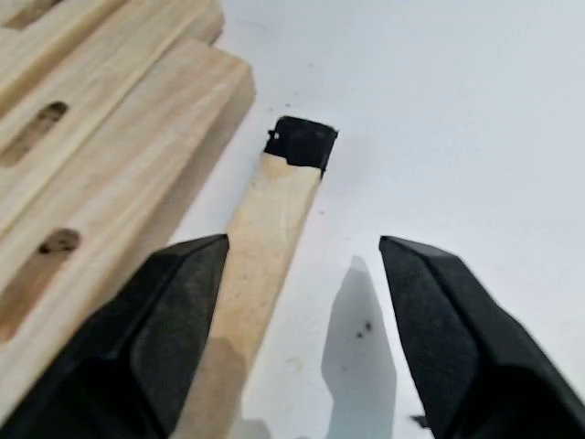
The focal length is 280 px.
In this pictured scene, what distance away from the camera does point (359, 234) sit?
0.375 feet

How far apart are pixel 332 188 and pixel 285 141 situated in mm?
29

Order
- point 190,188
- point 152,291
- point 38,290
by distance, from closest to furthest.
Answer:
point 152,291 < point 38,290 < point 190,188

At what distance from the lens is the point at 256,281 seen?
9.9 centimetres

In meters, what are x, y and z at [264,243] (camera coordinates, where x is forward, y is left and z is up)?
(0.104, 0.012, -0.004)

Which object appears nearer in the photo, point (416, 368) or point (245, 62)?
point (416, 368)

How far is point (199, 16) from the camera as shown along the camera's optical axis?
14.5 cm

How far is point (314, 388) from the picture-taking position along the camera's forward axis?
9.1cm

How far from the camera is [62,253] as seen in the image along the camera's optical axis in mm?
91

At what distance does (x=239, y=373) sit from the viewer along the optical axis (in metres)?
0.09

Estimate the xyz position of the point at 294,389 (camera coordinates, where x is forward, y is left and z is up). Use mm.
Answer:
(91, 0, -51)

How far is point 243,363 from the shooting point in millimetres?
89

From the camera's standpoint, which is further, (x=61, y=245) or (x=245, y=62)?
(x=245, y=62)

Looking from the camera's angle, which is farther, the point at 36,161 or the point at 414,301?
the point at 36,161

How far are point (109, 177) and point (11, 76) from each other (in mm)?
65

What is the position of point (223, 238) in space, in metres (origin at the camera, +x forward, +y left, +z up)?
(0.095, 0.025, -0.001)

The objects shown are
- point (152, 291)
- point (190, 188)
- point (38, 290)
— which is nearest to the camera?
point (152, 291)

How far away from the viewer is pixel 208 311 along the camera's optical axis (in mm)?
86

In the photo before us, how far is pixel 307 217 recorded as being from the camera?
11.7 centimetres

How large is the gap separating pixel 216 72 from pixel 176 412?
132mm

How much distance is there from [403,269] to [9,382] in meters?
0.12

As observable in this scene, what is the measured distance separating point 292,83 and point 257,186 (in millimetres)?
70

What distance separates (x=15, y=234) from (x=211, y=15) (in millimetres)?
141
